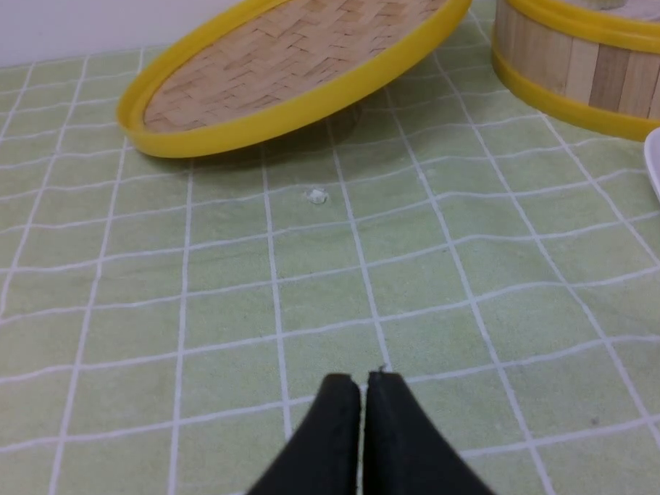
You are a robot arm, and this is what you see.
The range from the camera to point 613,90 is 39 cm.
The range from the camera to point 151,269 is 36 cm.
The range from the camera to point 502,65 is 47 cm.
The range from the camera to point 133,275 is 36 cm.
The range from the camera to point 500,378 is 28 cm.
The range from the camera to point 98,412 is 29 cm.
